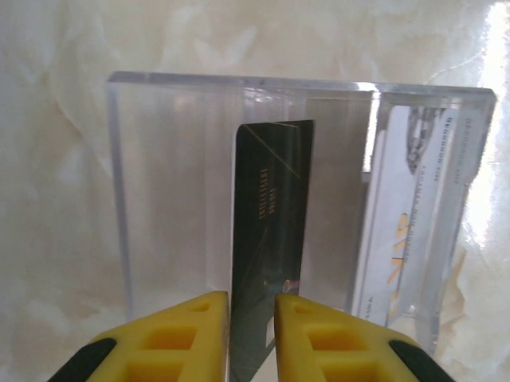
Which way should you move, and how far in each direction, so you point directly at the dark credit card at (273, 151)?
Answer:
Right 0.6 centimetres; up 4.4 centimetres.
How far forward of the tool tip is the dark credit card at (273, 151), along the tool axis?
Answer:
Around 1.3 centimetres.
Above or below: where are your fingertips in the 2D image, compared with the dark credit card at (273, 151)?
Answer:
Below.
